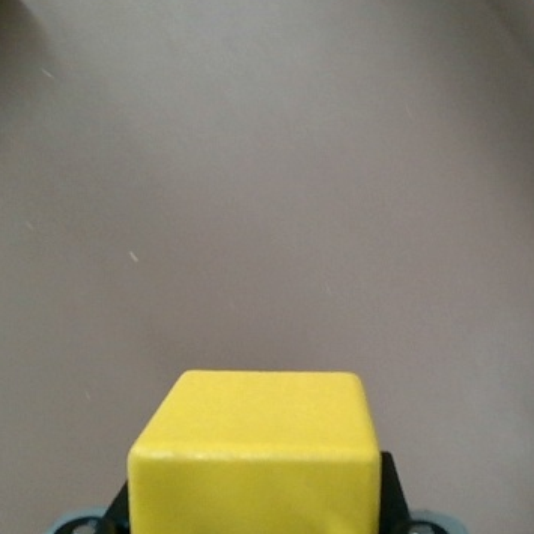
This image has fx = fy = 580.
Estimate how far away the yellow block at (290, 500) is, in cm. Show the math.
Actual size ~ 5.1 cm
Edge pixels: (130, 500), (378, 500)
Size in the image = 378 - 130 = 248 px
Depth = focal length * actual size / size in the image = 580 * 5.1 / 248 = 11.9 cm
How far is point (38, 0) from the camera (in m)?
0.540
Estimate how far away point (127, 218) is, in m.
0.565
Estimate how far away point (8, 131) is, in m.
0.552
